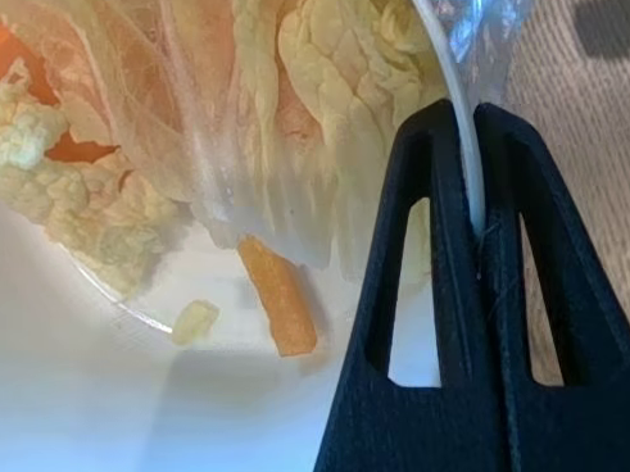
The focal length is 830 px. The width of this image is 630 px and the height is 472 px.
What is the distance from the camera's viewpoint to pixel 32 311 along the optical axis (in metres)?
0.169

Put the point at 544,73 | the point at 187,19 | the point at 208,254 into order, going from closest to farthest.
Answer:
the point at 187,19, the point at 208,254, the point at 544,73

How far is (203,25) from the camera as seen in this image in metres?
0.136

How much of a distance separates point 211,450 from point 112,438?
0.018 metres

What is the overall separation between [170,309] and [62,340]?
0.021 metres

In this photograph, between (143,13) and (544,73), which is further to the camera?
(544,73)

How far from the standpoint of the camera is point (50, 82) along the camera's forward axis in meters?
0.147

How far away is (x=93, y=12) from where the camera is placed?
5.46 inches

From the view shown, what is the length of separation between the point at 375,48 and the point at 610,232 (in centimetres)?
42.5

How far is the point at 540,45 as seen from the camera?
509 mm

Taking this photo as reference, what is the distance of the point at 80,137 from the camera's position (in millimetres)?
149

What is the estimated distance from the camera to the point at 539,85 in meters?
0.510

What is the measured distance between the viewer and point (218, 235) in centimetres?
15.2

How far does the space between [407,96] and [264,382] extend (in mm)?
66

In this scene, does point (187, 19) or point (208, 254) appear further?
point (208, 254)

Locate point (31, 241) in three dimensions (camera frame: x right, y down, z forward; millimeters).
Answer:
(-56, 1, 173)

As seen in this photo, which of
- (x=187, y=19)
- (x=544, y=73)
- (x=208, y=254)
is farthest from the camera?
(x=544, y=73)

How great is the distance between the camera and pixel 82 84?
0.145 metres

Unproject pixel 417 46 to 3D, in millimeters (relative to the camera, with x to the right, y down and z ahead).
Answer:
(16, -29, 122)

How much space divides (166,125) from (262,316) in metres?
0.044

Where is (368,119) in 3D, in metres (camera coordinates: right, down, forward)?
(0.009, -0.019, 0.133)

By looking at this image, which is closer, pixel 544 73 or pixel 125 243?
pixel 125 243
